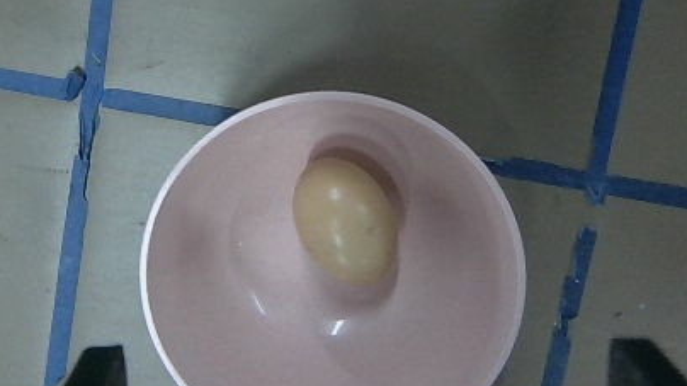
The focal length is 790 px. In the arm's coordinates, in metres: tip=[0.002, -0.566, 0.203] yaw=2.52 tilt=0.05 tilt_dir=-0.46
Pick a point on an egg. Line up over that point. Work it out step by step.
Egg: pixel (347, 215)
Where the gripper would land: (347, 161)
Gap right in the picture ≈ 0.000 m
Gap up in the picture ≈ -0.022 m
Picture right, in the arm's axes = (cos(yaw), sin(yaw)) = (cos(2.52), sin(2.52)) = (-0.813, 0.582)
Picture up, in the arm's axes = (-sin(yaw), cos(yaw)) = (-0.582, -0.813)
Move = gap right · picture right + gap up · picture up = 0.000 · (-0.813, 0.582) + (-0.022) · (-0.582, -0.813) = (0.013, 0.018) m
Target = tip + move = (0.002, -0.566) + (0.013, 0.018) = (0.015, -0.548) m
Length of the move = √(0.013² + 0.018²) = 0.022 m
Lined up to begin with (within 0.02 m)? 0.022 ≥ 0.02, so no
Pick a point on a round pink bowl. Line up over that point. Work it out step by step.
Round pink bowl: pixel (320, 368)
Where the gripper would land: (347, 161)
Gap right in the picture ≈ -0.012 m
Gap up in the picture ≈ -0.096 m
Picture right, in the arm's axes = (cos(yaw), sin(yaw)) = (cos(2.52), sin(2.52)) = (-0.813, 0.582)
Picture up, in the arm's axes = (-sin(yaw), cos(yaw)) = (-0.582, -0.813)
Move = gap right · picture right + gap up · picture up = -0.012 · (-0.813, 0.582) + (-0.096) · (-0.582, -0.813) = (0.066, 0.071) m
Target = tip + move = (0.002, -0.566) + (0.066, 0.071) = (0.068, -0.495) m
Length of the move = √(0.066² + 0.071²) = 0.097 m
Lined up to begin with (within 0.02 m)? 0.097 ≥ 0.02, so no
